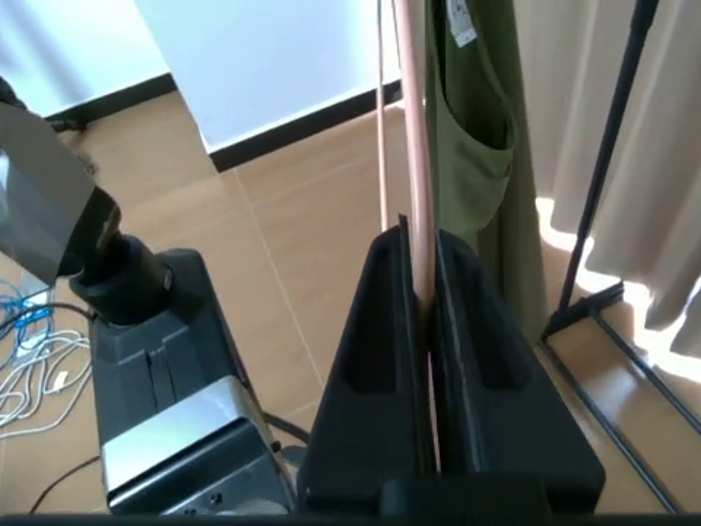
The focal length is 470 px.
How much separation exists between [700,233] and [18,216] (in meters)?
1.021

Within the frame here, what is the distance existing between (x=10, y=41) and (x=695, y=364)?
2.646 m

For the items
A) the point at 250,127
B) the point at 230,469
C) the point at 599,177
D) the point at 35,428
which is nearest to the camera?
the point at 230,469

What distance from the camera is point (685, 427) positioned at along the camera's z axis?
912 millimetres

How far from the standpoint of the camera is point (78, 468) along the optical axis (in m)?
1.181

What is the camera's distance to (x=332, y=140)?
5.911 ft

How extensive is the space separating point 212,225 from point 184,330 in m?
1.205

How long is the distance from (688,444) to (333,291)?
0.905 m

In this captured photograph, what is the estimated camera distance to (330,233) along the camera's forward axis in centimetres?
150.1

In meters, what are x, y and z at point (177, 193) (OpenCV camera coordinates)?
(-0.648, -0.262, 1.831)

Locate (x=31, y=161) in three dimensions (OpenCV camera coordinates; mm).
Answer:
(-244, -78, 378)

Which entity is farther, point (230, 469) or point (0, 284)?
point (0, 284)

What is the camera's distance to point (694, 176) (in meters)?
0.779

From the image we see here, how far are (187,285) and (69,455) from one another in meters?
0.950

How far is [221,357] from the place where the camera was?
0.487 meters

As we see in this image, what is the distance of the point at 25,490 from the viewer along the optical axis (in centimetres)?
119.0

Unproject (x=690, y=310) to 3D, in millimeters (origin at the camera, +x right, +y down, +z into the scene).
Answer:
(724, 101, 949)

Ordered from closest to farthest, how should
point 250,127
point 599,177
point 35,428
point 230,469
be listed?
point 230,469 → point 599,177 → point 35,428 → point 250,127

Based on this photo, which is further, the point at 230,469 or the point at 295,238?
the point at 295,238

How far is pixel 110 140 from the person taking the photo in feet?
7.262

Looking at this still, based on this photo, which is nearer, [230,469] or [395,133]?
[230,469]

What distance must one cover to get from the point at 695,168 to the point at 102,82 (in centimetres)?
237.7

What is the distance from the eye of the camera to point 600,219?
108.9cm
